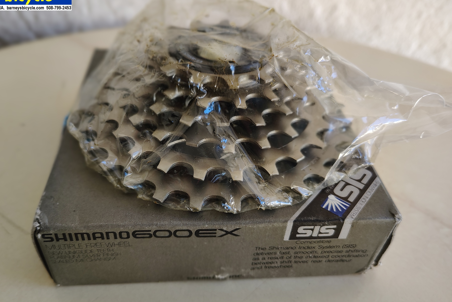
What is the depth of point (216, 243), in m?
0.156
